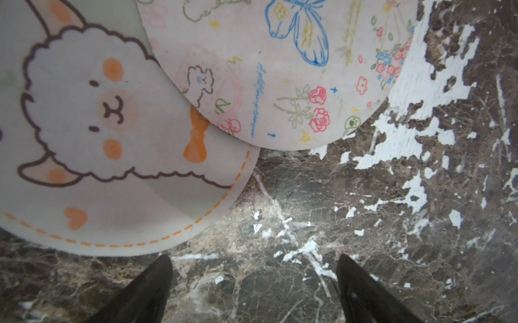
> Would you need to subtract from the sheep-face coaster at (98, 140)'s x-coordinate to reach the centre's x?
No.
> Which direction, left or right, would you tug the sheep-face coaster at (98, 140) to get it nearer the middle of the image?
Right.
